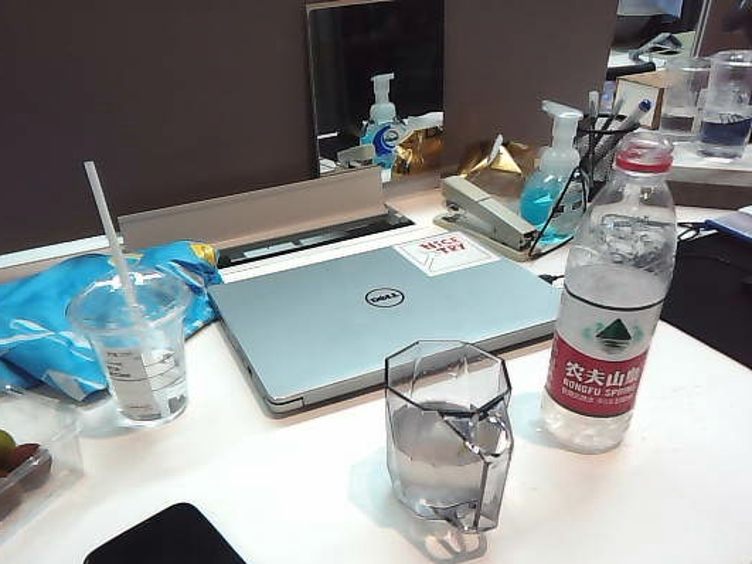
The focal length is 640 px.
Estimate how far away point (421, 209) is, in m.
0.907
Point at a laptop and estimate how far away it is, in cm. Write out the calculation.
Location: (313, 329)
Opposite edges: (235, 352), (535, 278)
Apparent size = sqrt((535 - 235)^2 + (352 - 278)^2) = 309 px
Real size ≈ 32.2 cm
Distance from the camera = focal length * real size / apparent size = 640 * 32.2 / 309 = 66.7 cm
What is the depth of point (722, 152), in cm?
100.3
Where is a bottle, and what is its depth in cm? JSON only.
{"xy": [625, 244], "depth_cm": 40.3}
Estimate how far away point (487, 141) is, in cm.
98.2
